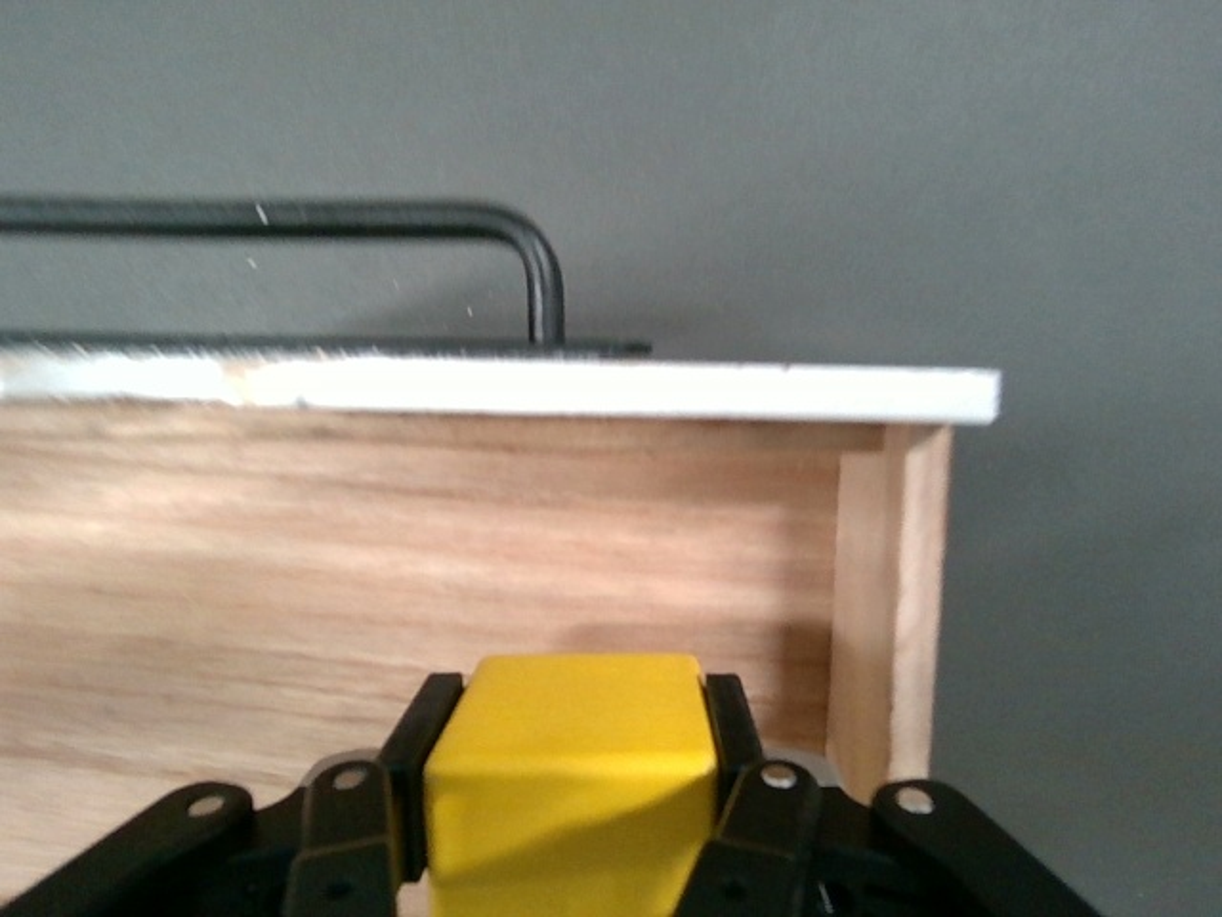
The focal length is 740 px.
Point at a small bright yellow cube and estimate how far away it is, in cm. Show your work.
Position in the image: (569, 772)
Edge pixels: (426, 786), (715, 786)
Size in pixels = 715 - 426 = 289 px
Actual size: about 4.7 cm
Distance from the camera = focal length * actual size / size in pixels = 740 * 4.7 / 289 = 12.0 cm
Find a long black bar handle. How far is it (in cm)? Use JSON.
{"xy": [363, 224], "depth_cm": 16.9}
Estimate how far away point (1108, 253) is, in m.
0.299
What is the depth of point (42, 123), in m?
0.298
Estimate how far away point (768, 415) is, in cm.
13.5
